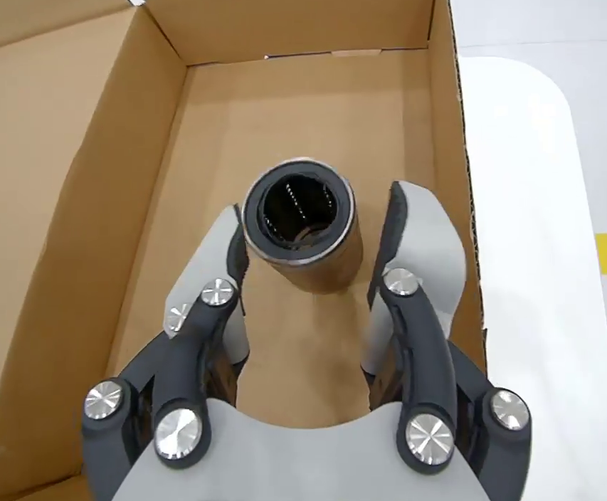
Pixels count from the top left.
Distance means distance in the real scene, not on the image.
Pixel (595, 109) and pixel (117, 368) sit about 0.980 m from each other.
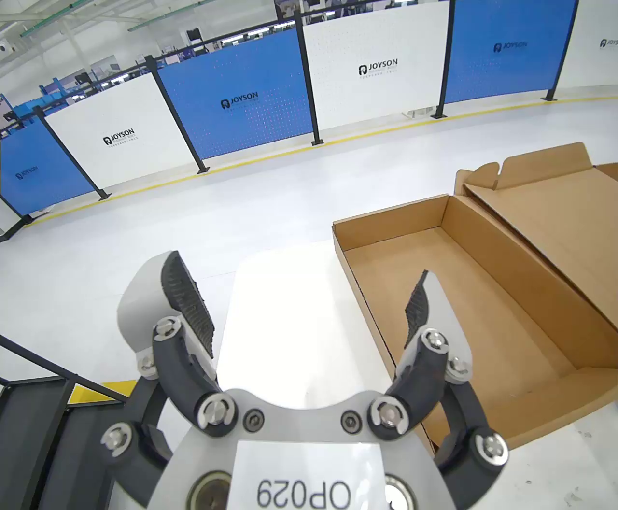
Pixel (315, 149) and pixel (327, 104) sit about 0.435 m from each other.
